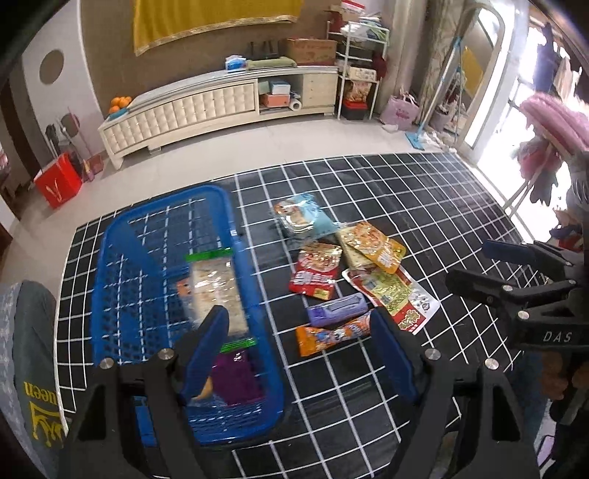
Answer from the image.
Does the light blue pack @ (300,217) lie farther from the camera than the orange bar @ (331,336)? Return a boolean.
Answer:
true
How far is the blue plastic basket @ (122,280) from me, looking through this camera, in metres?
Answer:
0.268 m
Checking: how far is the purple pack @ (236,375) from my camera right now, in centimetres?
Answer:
23.3 cm
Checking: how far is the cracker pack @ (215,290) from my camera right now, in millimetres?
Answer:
263 mm
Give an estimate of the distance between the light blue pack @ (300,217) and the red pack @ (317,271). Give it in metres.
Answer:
0.086 m
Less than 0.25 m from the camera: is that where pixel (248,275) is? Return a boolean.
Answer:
true
